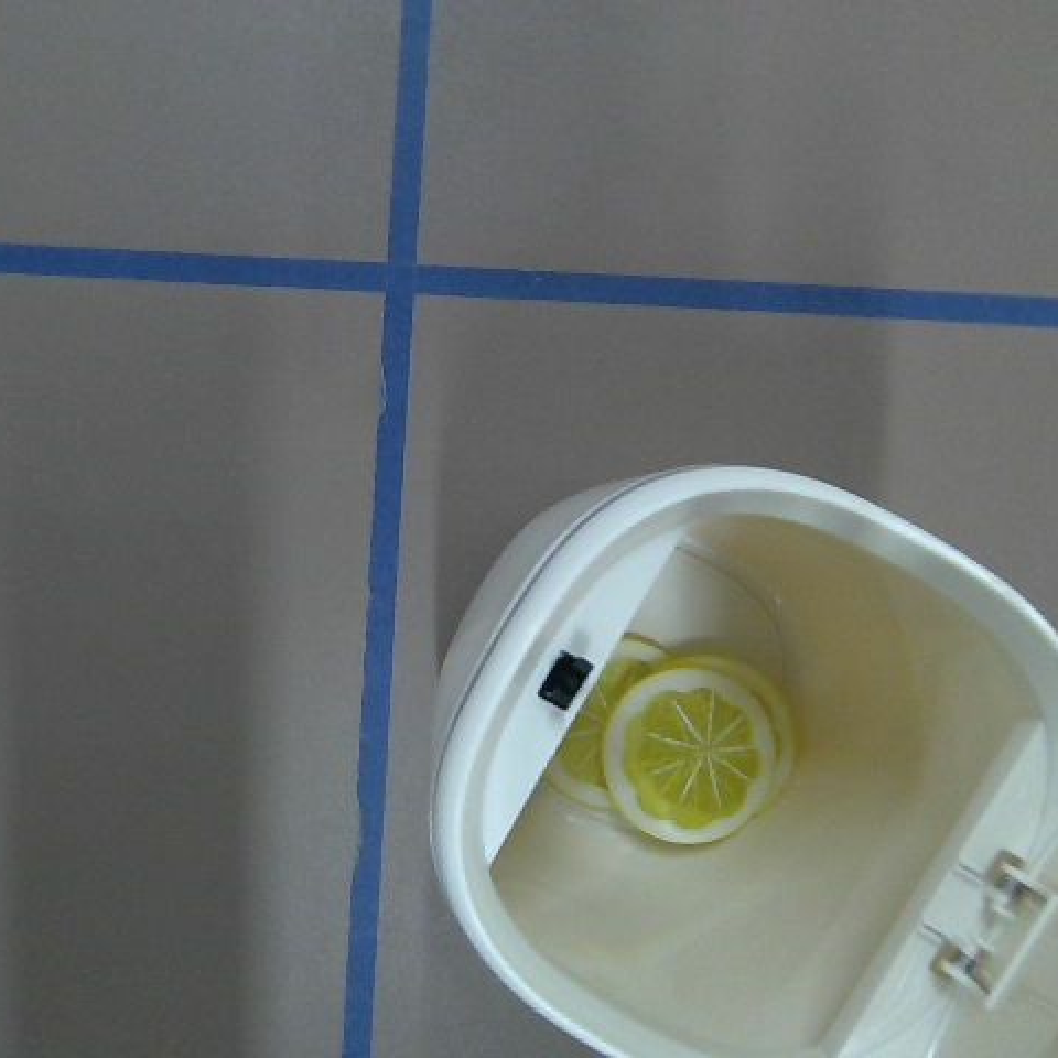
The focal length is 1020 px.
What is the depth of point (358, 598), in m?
0.353
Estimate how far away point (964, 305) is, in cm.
34.6
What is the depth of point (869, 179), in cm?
34.5
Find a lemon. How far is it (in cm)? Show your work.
Position in the image: (691, 743)
Edges: (688, 666), (688, 843)
Span in the image = 843 - 666 = 177 px
Physical span ≈ 5.9 cm
Depth = focal length * physical span / span in the image = 1020 * 5.9 / 177 = 34.0 cm
